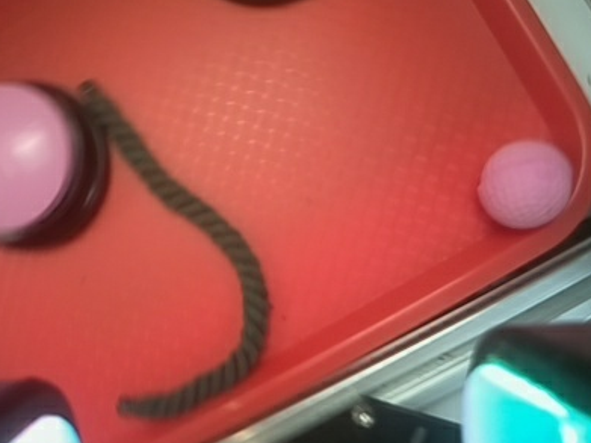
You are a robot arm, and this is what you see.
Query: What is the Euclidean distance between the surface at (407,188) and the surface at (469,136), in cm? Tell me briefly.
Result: approx 4.2 centimeters
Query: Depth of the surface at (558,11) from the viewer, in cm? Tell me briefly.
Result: It's about 27.1 centimeters away.
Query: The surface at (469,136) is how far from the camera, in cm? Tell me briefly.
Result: Maybe 26.0 centimeters.
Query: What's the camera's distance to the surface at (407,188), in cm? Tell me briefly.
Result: Estimated at 25.8 centimeters.
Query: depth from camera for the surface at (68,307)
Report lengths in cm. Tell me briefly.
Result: 25.6 centimeters, roughly.
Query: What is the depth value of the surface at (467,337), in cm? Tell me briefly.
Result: It's roughly 24.0 centimeters from the lens.
